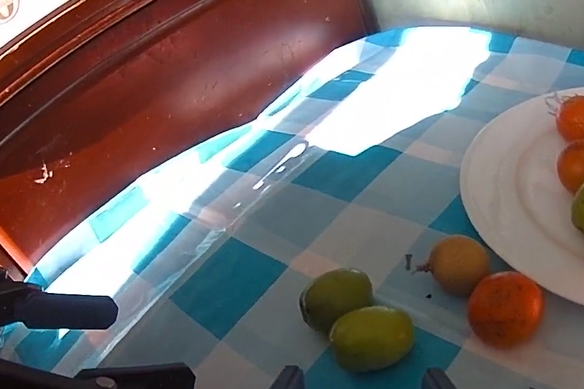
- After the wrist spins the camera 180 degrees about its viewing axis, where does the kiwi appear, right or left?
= left
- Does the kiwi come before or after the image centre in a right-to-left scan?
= before
